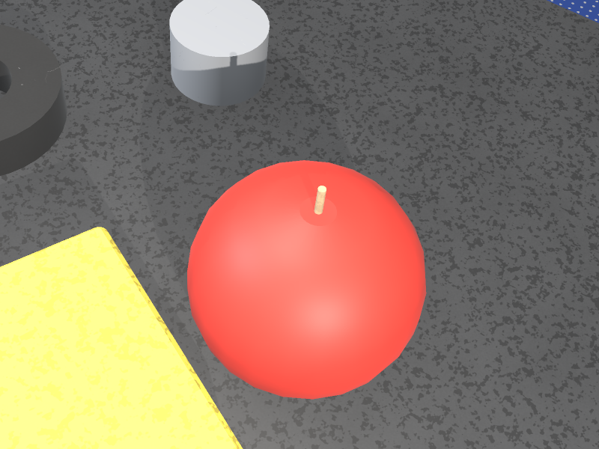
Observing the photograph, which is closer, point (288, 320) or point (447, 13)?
point (288, 320)

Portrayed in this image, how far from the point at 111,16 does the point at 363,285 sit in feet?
0.726

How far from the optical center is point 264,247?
0.254 metres

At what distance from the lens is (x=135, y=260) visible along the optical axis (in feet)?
1.077

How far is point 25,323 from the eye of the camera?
0.894 feet

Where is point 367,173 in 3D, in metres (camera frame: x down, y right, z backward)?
(-0.021, 0.028, -0.365)

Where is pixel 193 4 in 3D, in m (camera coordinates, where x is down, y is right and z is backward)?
(-0.094, -0.045, -0.377)

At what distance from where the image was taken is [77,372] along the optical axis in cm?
26.4

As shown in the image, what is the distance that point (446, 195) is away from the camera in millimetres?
361

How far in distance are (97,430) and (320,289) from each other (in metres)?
0.076

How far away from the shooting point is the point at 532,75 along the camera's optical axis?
0.411 metres

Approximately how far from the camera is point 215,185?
0.354 m

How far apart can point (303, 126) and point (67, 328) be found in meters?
0.148

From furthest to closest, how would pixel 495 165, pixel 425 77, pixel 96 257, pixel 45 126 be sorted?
1. pixel 425 77
2. pixel 495 165
3. pixel 45 126
4. pixel 96 257

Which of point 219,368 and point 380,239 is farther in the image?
point 219,368

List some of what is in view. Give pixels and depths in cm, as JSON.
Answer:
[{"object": "cylinder", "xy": [219, 50], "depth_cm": 36.1}]

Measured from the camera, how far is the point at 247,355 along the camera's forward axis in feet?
0.854

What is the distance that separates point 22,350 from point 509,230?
0.193 meters
